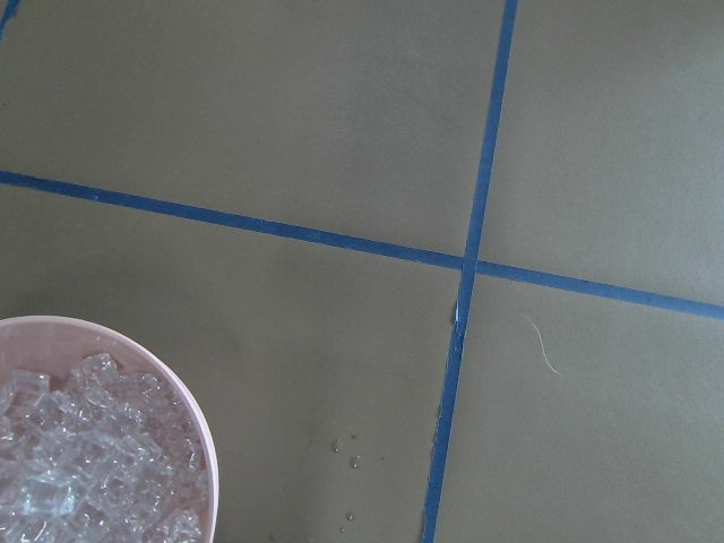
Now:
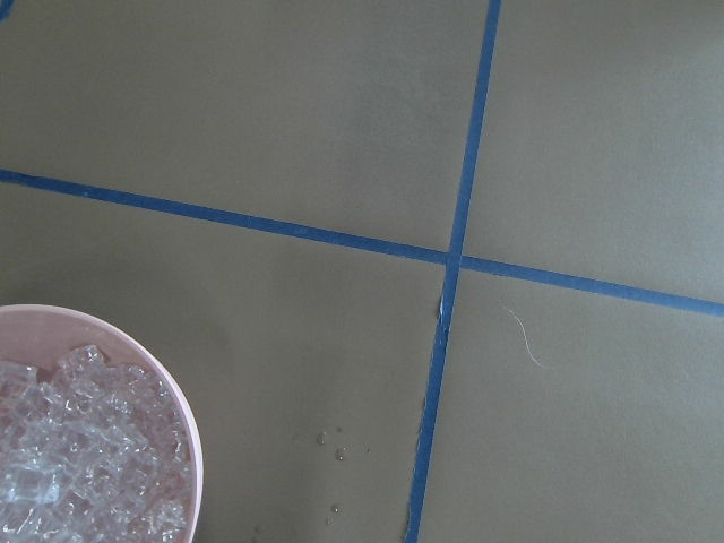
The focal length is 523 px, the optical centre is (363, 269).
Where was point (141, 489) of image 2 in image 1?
[156, 499]
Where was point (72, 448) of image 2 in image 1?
[87, 459]
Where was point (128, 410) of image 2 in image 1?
[142, 418]
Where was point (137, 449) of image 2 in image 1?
[151, 459]
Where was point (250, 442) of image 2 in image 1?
[264, 450]
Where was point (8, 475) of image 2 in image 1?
[23, 488]
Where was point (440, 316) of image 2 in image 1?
[456, 322]
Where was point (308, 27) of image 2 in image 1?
[320, 26]
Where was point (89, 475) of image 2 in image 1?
[104, 486]
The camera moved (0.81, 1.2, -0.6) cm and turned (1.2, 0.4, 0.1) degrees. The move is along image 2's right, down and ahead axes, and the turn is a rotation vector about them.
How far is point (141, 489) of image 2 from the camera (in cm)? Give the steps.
In image 1: (156, 499)
Lens distortion: small
With the camera's turn undone = (156, 499) rotated by (-1.2, -0.4, -0.1) degrees = (150, 513)
Shift in y = 513 - 489 = 24 px
Pixels from centre = 513 - 269 = 244 px
Depth = (focal length * move down - pixels from centre * move ahead) / shift = (523 * 1.2 - 244 * (-0.6)) / 24 = (627.6 - (-146.4)) / 24 = 774 / 24 = 32.2 cm
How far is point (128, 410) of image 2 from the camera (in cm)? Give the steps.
In image 1: (142, 418)
Lens distortion: small
With the camera's turn undone = (142, 418) rotated by (-1.2, -0.4, -0.1) degrees = (137, 431)
Shift in y = 431 - 410 = 21 px
Pixels from centre = 431 - 269 = 162 px
Depth = (focal length * move down - pixels from centre * move ahead) / shift = (523 * 1.2 - 162 * (-0.6)) / 21 = (627.6 - (-97.2)) / 21 = 724.8 / 21 = 34.5 cm
